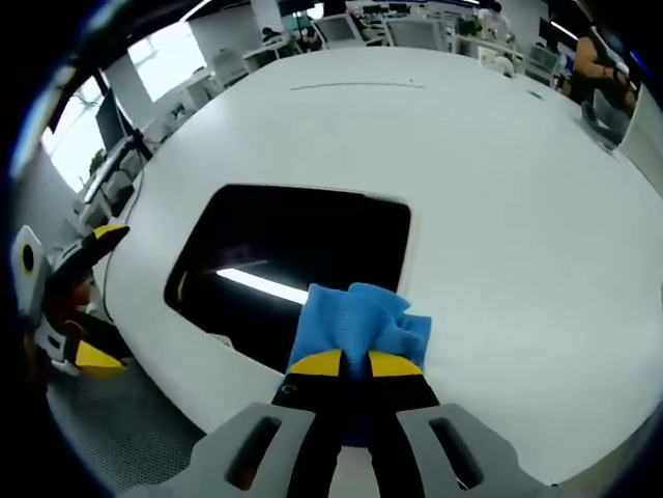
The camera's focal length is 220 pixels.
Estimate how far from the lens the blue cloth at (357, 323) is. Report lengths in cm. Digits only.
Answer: 11.1
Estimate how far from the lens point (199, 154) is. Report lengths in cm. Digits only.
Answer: 31.8
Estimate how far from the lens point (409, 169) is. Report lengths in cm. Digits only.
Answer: 20.2
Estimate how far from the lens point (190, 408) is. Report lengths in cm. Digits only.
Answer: 12.0
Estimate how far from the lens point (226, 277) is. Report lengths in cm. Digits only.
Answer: 17.1
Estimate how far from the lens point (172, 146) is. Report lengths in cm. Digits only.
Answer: 40.9
